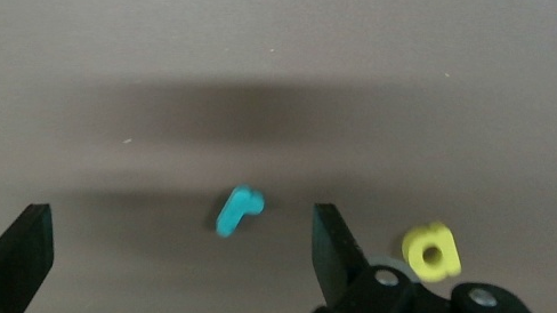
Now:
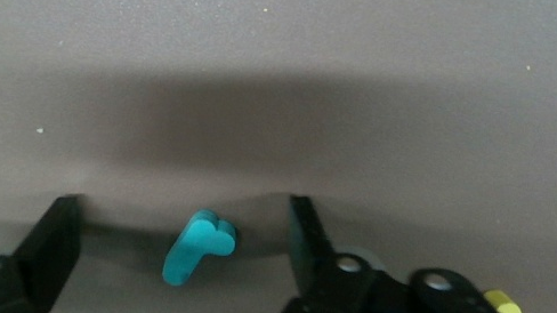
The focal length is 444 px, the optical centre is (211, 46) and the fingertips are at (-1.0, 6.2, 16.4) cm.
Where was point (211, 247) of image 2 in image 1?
[248, 208]
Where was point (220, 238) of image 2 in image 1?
[254, 202]
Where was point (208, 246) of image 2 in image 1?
[246, 208]
